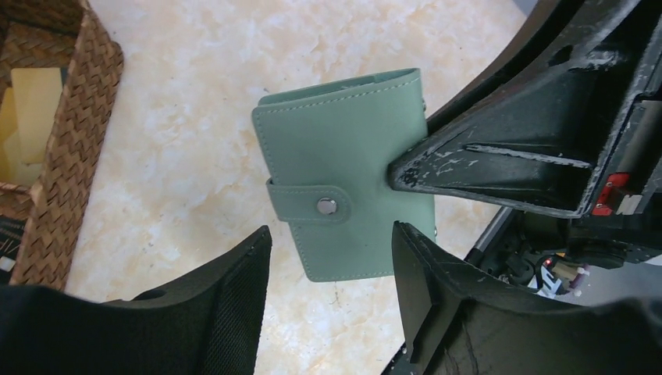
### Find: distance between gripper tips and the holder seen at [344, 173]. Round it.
3cm

